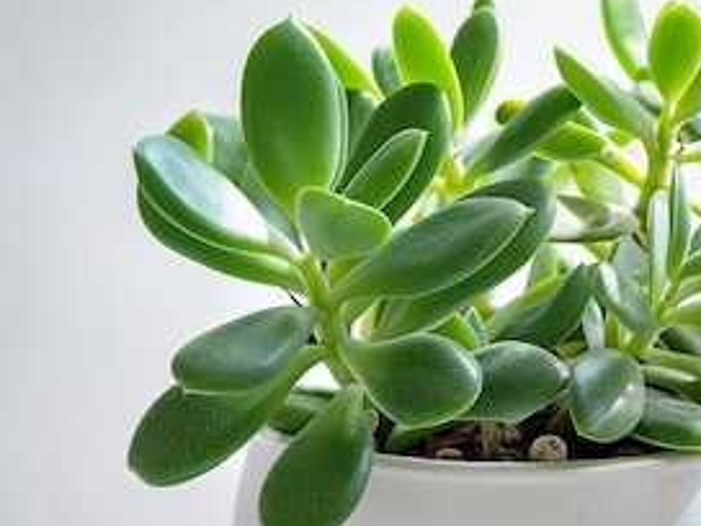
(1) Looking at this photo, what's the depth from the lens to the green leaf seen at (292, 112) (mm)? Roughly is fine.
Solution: 678 millimeters
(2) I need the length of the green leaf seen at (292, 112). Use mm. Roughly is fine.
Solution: 38 millimeters
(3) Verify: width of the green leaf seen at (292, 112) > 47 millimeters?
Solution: no
